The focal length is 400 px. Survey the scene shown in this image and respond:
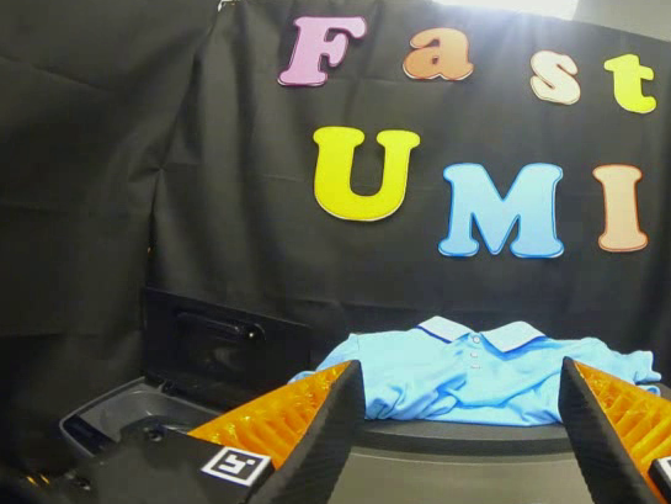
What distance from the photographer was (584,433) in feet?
0.319

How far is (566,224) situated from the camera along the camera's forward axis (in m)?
1.024

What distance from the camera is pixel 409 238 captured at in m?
1.160

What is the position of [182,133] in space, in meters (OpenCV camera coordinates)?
(-0.531, -0.409, 1.220)

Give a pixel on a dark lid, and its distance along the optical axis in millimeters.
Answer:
[217,346], 678 millimeters

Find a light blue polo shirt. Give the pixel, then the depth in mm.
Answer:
[469,371], 391 mm

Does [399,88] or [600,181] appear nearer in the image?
[600,181]

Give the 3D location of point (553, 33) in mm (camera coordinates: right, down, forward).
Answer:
(709, -888, 1066)

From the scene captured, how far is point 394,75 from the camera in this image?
1.201 metres

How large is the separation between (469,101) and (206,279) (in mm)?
1032

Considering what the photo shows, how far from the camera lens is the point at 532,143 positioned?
106.5 cm

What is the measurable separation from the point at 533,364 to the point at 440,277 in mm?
729

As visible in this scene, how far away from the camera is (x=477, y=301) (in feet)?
3.562

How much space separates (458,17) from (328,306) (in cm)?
120.0

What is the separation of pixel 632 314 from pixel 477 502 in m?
1.047

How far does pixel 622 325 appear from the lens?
95.5cm

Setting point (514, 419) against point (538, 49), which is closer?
point (514, 419)

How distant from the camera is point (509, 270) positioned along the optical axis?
3.498 ft
